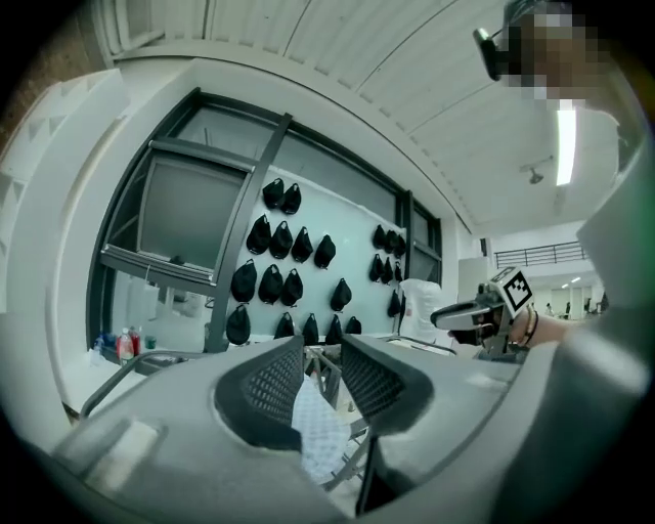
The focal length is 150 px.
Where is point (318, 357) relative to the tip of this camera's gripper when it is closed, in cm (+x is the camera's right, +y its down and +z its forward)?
(-3.2, 39.4, 51.9)

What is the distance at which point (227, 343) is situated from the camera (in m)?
0.802

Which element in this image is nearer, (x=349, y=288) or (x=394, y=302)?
(x=349, y=288)

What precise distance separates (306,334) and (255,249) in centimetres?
69.2

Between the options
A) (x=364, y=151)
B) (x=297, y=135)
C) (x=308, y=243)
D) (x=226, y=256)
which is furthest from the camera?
(x=364, y=151)

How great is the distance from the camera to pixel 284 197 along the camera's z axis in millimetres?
1057

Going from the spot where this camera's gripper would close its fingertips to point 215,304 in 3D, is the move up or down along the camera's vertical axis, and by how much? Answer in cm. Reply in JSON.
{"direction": "down", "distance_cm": 20.3}

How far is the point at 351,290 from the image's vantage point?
4.352ft

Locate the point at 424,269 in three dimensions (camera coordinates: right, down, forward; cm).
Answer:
(142.5, 15.4, 197.6)

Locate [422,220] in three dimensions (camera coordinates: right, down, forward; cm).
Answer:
(158.7, -62.2, 222.3)

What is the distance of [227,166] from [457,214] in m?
3.231

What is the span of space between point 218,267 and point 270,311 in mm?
446

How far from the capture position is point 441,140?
1.245 meters

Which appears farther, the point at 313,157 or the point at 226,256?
the point at 313,157

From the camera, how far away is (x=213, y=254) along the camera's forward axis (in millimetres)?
974

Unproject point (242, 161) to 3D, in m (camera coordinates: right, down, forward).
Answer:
(-0.565, -0.675, 0.891)

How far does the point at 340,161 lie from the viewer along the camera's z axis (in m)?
1.521

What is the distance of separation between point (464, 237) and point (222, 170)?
353.3 centimetres

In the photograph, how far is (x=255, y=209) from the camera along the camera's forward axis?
1.006m

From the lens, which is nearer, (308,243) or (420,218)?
(308,243)

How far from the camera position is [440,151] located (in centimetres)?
139.0

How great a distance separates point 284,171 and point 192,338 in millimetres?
1435

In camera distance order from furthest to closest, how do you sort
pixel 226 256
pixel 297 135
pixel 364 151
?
pixel 364 151, pixel 297 135, pixel 226 256

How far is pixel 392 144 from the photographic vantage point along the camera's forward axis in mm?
1317

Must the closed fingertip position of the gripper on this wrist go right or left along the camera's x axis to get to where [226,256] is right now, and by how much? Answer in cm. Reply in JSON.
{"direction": "left", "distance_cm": 56.5}

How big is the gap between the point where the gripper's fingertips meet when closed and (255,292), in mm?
991

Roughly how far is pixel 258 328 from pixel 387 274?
4.133 feet
